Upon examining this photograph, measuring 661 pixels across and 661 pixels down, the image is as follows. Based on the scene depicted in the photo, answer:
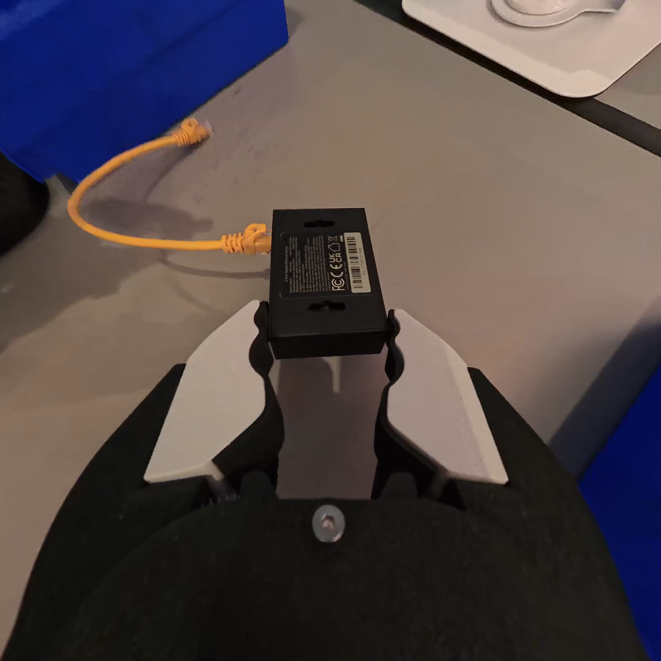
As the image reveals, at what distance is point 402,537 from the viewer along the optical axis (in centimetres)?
4.7

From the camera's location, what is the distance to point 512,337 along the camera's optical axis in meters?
0.188

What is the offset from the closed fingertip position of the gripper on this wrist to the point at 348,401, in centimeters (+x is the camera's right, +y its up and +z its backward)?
(1.3, -5.9, -4.6)

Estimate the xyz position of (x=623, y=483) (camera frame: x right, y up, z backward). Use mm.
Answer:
(135, -70, -127)

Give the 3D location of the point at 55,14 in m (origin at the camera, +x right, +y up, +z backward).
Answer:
(-0.182, 0.209, -0.184)

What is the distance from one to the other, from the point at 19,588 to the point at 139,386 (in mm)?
141

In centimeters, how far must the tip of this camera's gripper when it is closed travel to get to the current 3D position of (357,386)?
7.1

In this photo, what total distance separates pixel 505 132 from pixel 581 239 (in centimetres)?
11.2

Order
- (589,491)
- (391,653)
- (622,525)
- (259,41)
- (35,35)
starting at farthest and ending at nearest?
(259,41)
(35,35)
(589,491)
(622,525)
(391,653)

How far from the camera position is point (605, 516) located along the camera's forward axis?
124mm

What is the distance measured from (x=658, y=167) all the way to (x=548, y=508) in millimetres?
303

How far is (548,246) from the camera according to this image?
8.00 inches

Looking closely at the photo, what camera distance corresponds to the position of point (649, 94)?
9.04 inches

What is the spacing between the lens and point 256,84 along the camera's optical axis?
11.36 inches

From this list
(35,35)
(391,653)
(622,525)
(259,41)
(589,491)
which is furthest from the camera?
(259,41)

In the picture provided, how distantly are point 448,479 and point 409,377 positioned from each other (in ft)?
0.102

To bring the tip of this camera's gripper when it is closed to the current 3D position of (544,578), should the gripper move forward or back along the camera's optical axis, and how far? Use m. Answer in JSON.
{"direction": "back", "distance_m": 0.099}

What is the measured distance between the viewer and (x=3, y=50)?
18.0 centimetres

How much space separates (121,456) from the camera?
6.2cm

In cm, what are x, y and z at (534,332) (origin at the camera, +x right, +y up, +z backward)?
(13.7, -0.1, -18.7)

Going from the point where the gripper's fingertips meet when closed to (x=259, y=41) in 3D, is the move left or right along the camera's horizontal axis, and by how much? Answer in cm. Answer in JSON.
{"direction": "left", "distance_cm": 7.1}

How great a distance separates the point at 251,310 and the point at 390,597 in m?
0.098

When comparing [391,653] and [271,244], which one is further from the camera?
[271,244]

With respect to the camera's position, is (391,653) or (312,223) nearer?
(391,653)

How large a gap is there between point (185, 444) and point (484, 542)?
0.208 feet

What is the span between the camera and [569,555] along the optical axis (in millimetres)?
49
